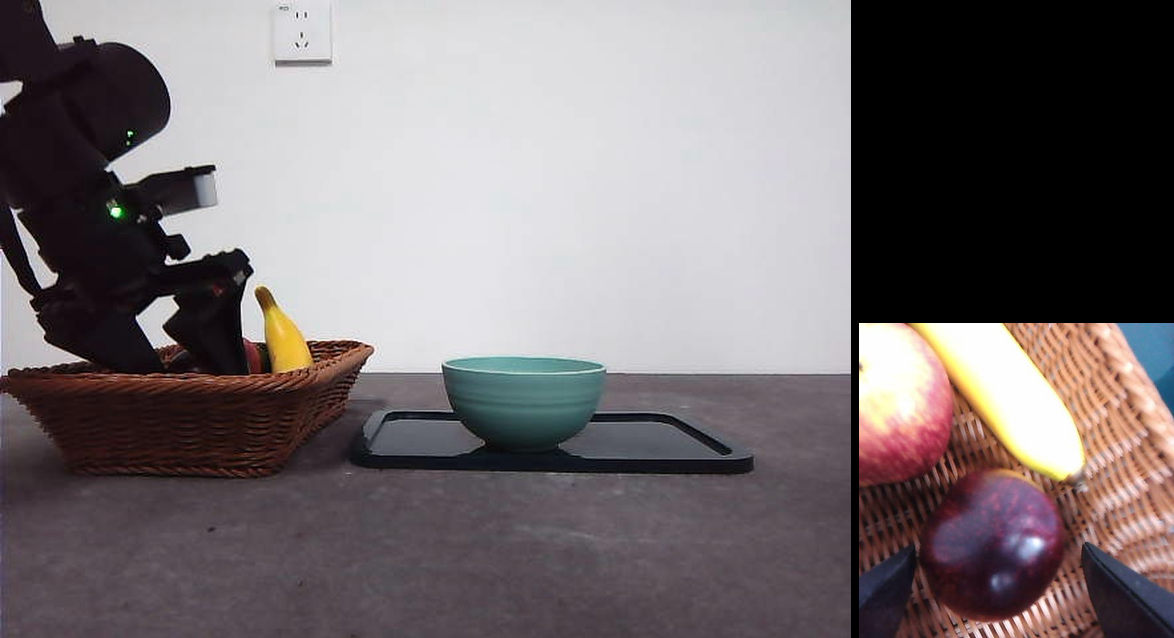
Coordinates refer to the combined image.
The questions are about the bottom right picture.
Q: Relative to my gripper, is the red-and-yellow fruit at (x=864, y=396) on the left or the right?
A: left
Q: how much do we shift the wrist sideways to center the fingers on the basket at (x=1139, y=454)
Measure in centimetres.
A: 6.4 centimetres right
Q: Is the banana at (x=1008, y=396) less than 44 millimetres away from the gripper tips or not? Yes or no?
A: no
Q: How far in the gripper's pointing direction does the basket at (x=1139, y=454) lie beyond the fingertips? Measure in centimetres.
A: approximately 3.0 centimetres
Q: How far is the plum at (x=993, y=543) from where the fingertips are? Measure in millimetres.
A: approximately 24 millimetres
